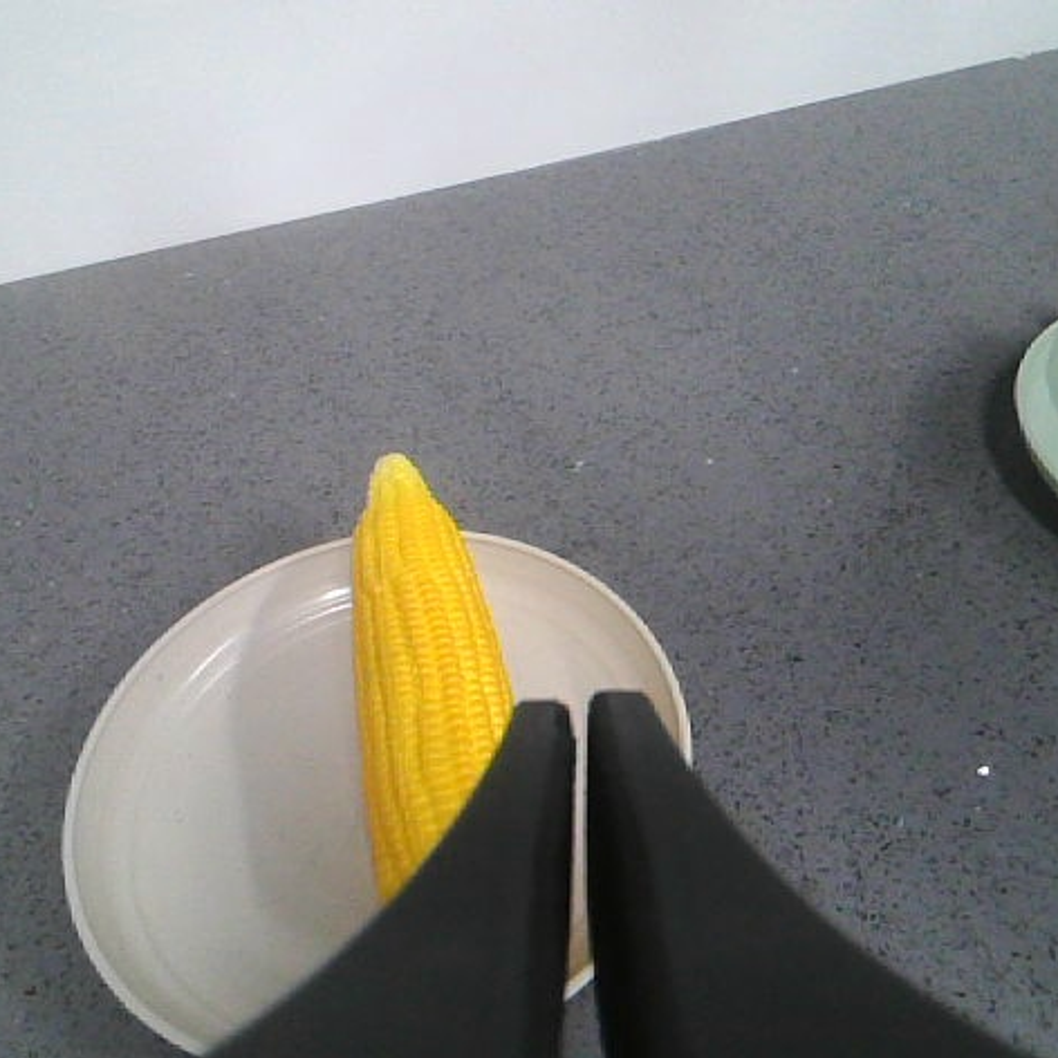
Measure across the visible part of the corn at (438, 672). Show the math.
True size: about 4.7 cm
Opposite edges: (358, 679), (505, 668)
Size in the image = sqrt((505 - 358)^2 + (679 - 668)^2) = 147 px
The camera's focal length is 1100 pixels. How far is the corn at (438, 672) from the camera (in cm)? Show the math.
Depth = focal length * true size / size in the image = 1100 * 4.7 / 147 = 35.2 cm
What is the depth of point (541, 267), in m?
0.611
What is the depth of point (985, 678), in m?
0.399
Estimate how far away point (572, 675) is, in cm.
39.5
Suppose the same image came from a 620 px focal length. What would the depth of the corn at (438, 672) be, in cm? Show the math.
Depth = focal length * true size / size in the image = 620 * 4.7 / 147 = 19.8 cm
